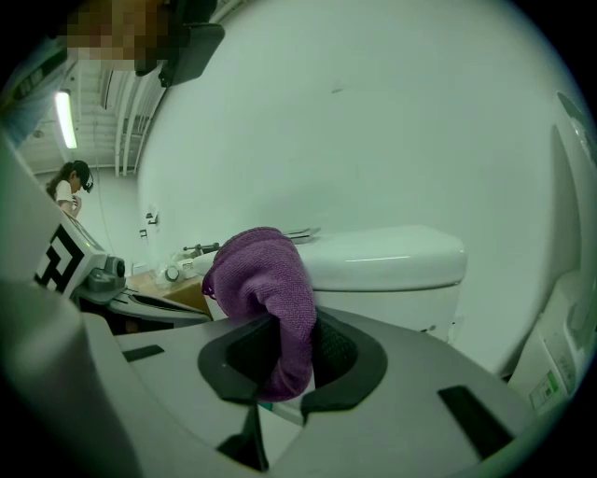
is the point at (x=253, y=239) behind the point at (x=292, y=162) depth-wise
Answer:
No
is the point at (x=178, y=151) behind the point at (x=176, y=257) depth-wise
Answer:
Yes
is the point at (x=377, y=194) behind the point at (x=302, y=316) depth-wise
Answer:
Yes
Depth estimate for the point at (x=270, y=179), please. Measure in cm. Roughly is fine.
Answer:
37 centimetres
